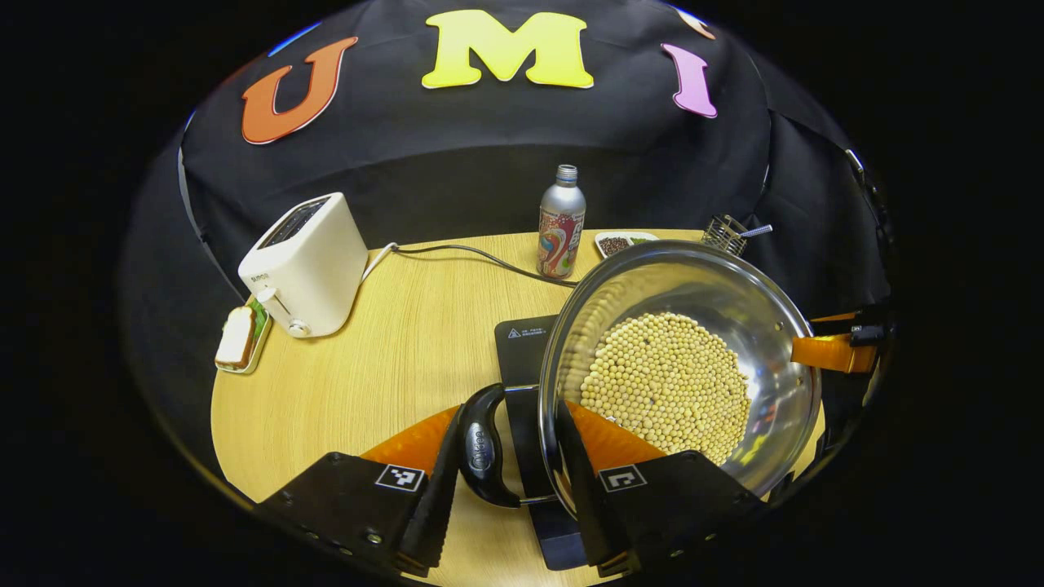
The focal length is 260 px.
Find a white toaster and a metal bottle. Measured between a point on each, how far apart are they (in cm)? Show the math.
White toaster: at (303, 266), depth ~ 20.4 cm
Metal bottle: at (564, 205), depth ~ 28.6 cm
Offset in the image plane ~ 29.4 cm
Depth offset = 28.6 - 20.4 = 8.2 cm
Total distance = sqrt(offset in the image plane**2 + depth offset**2) = sqrt(29.4**2 + 8.2**2) = 30.5 cm
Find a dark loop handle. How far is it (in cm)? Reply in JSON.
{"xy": [484, 457], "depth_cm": 10.2}
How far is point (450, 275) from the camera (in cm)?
37.3
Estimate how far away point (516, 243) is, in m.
0.434
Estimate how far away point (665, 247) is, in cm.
18.5
